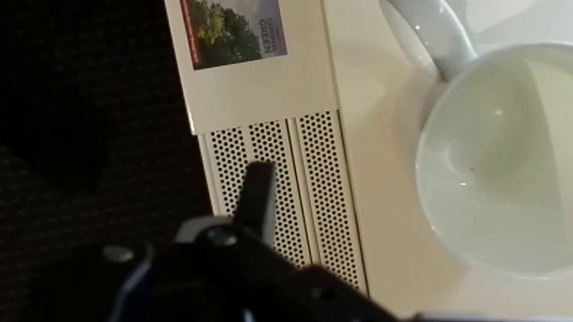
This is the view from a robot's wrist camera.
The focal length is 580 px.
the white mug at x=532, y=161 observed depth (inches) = 11.3
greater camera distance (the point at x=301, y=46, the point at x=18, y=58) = point at x=18, y=58
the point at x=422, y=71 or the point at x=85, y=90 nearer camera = point at x=422, y=71
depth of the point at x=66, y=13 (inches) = 42.5
